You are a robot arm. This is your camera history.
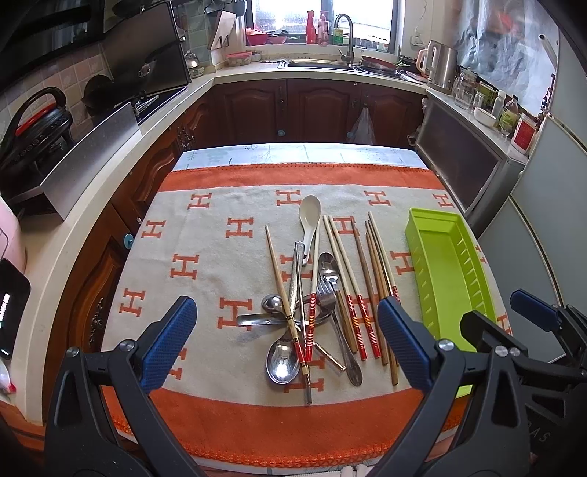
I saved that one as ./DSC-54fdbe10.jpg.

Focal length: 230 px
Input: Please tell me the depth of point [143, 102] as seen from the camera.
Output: around 24.7 in
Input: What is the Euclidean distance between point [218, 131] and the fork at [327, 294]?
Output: around 41.5 in
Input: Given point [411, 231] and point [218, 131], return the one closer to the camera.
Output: point [411, 231]
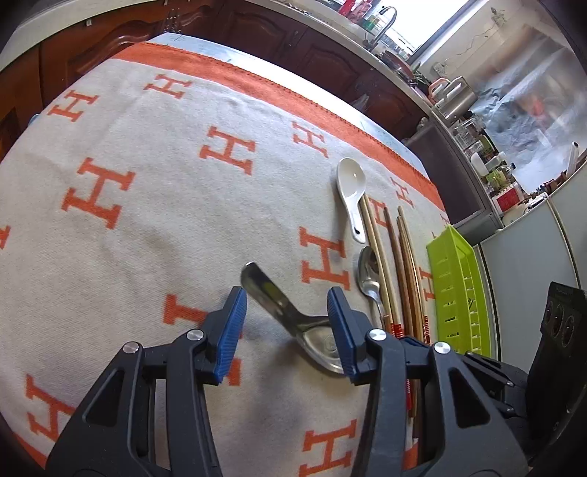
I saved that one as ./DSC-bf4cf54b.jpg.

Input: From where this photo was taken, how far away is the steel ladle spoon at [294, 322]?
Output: around 5.0 in
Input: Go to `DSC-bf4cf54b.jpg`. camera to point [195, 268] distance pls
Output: around 4.8 in
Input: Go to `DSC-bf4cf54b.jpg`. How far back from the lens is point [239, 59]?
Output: around 11.4 in
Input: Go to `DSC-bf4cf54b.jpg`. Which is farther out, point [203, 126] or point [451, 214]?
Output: point [451, 214]
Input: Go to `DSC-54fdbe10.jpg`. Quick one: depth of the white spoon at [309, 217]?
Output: around 14.8 in
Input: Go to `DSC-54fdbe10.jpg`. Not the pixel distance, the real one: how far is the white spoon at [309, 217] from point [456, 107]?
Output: around 36.4 in
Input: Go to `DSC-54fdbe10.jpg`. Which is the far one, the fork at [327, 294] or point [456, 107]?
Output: point [456, 107]
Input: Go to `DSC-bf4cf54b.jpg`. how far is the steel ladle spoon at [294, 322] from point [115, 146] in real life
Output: around 7.0 in
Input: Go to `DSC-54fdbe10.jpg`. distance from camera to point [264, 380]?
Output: around 8.7 in
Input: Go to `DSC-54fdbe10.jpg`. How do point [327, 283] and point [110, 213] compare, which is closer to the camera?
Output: point [327, 283]
